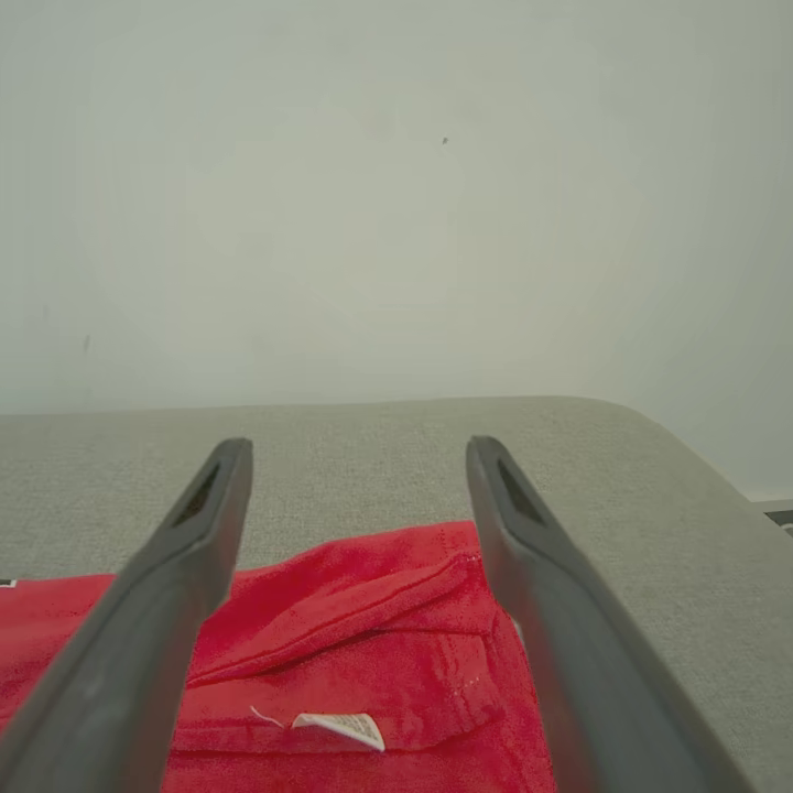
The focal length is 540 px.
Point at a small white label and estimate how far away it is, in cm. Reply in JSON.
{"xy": [355, 725], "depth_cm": 18.5}
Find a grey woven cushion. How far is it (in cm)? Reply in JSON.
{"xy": [26, 497], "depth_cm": 31.1}
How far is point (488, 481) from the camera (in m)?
0.093
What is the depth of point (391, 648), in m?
0.213
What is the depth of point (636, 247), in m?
0.574
